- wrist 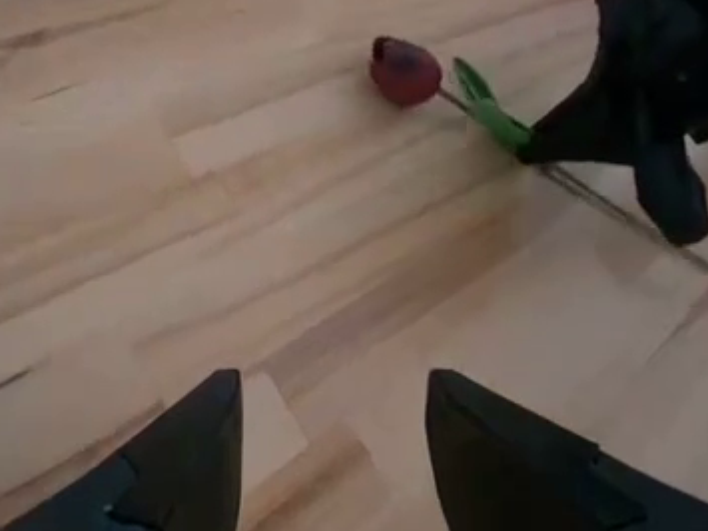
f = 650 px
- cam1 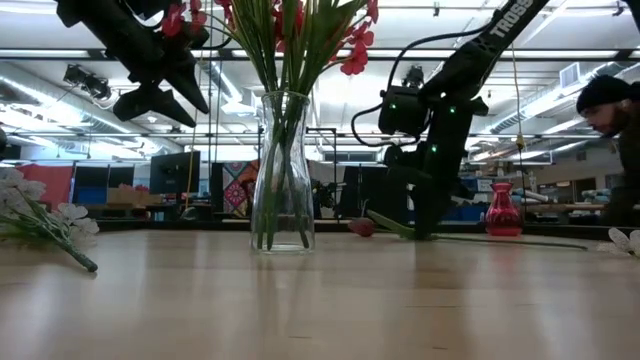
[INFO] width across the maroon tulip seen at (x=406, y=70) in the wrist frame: 0.043 metres
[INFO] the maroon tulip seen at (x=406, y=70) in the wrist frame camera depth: 0.378 metres
